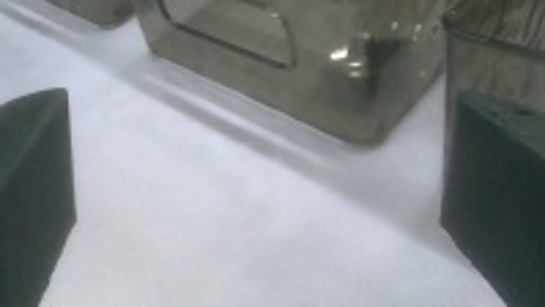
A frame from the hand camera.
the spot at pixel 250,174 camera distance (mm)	258
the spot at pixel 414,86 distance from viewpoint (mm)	262
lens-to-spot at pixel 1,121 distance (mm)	81
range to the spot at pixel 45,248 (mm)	82
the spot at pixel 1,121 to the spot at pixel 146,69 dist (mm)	245
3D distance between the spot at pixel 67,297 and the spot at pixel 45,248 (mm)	158
